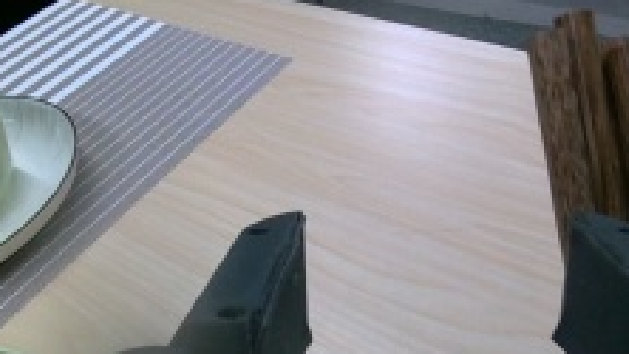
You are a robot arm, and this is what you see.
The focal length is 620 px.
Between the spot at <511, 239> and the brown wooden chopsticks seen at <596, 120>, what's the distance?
25.4 centimetres.
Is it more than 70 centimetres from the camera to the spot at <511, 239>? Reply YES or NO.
NO.
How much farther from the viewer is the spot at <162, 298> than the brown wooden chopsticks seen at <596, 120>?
26.1 centimetres.
